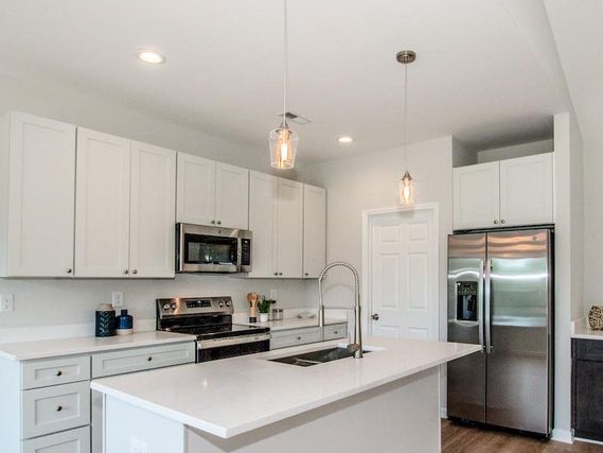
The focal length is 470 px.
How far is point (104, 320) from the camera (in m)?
3.389
